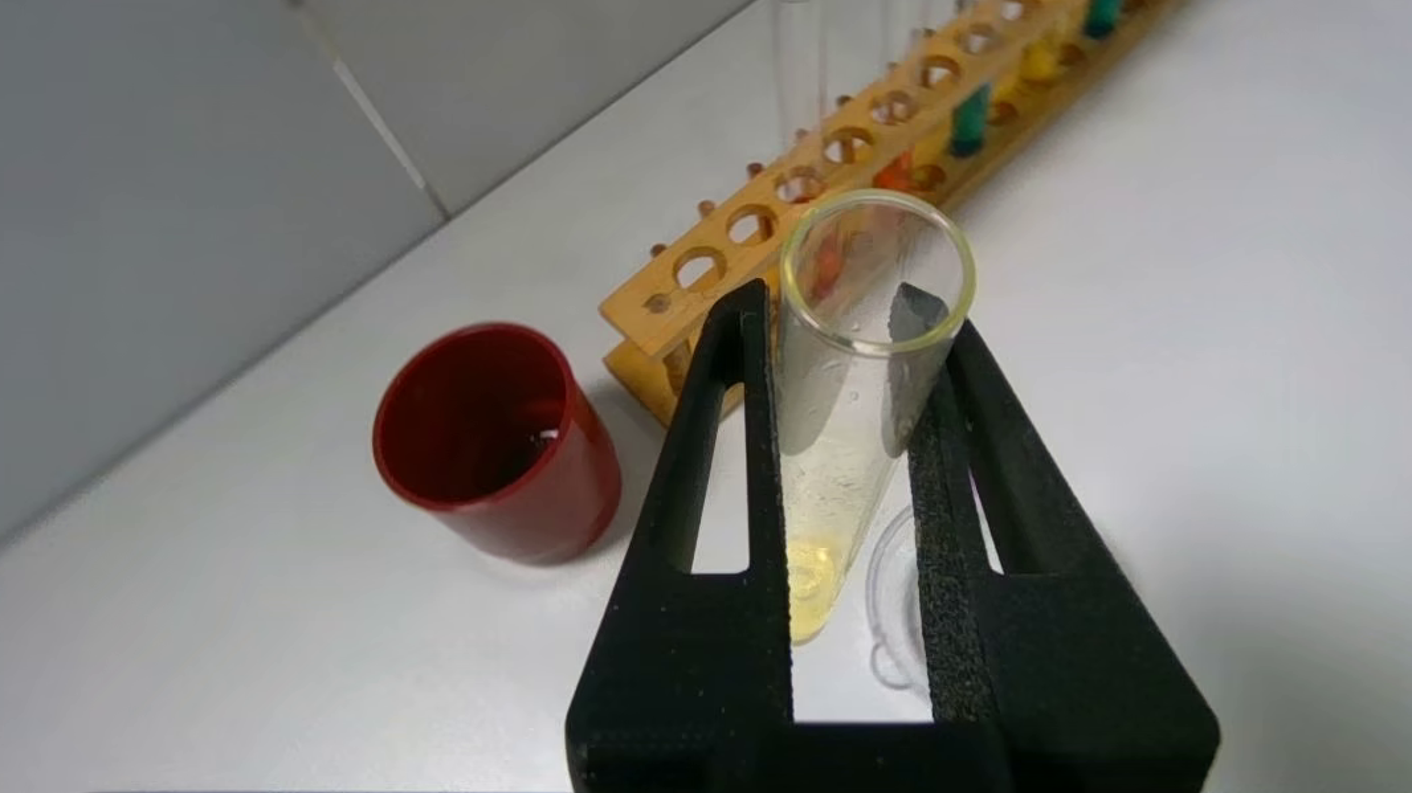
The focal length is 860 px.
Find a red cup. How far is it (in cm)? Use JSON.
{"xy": [493, 448], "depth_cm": 39.9}
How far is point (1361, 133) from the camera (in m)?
0.440
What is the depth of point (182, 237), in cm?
41.1
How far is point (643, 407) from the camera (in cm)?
42.5
